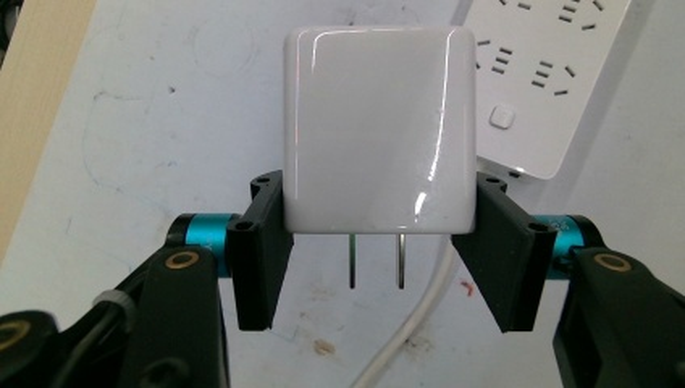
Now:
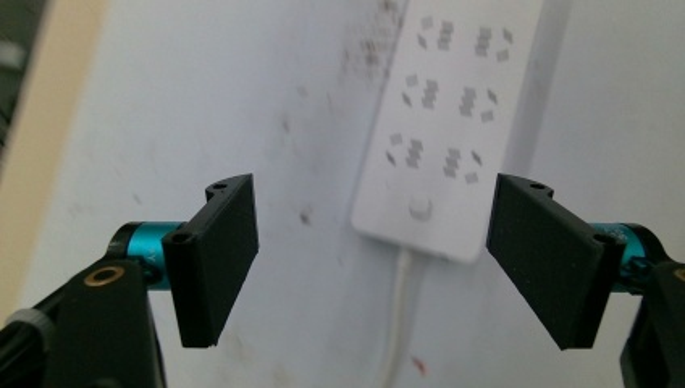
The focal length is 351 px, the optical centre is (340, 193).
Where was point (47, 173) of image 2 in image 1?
[70, 51]
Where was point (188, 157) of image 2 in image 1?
[235, 47]
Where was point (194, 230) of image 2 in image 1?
on the gripper
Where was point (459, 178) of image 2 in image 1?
[547, 93]
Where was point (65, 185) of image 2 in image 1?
[90, 65]
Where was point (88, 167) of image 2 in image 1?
[118, 48]
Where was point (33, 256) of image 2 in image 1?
[51, 140]
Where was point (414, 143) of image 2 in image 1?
[504, 52]
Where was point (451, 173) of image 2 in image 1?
[540, 87]
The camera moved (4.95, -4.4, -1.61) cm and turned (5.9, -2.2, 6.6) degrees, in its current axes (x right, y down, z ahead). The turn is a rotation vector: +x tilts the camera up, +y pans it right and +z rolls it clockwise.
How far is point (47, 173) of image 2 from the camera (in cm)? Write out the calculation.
Match in image 1: (70, 51)
Lens distortion: small
With the camera's turn undone = (70, 51) rotated by (-5.9, 2.2, -6.6) degrees = (87, 124)
Parallax in y = 124 - 173 = -49 px
Pixels from centre = 124 - 193 = -69 px
Depth = (focal length * move down - pixels from centre * move ahead) / parallax = (351 * (-4.4) - (-69) * (-1.61)) / (-49) = (-1544.4 - 111.09) / (-49) = -1655.49 / (-49) = 33.8 cm
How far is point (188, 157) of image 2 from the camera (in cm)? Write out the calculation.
Match in image 1: (235, 47)
Lens distortion: small
With the camera's turn undone = (235, 47) rotated by (-5.9, 2.2, -6.6) degrees = (240, 101)
Parallax in y = 101 - 157 = -56 px
Pixels from centre = 101 - 193 = -92 px
Depth = (focal length * move down - pixels from centre * move ahead) / parallax = (351 * (-4.4) - (-92) * (-1.61)) / (-56) = (-1544.4 - 148.12) / (-56) = -1692.52 / (-56) = 30.2 cm
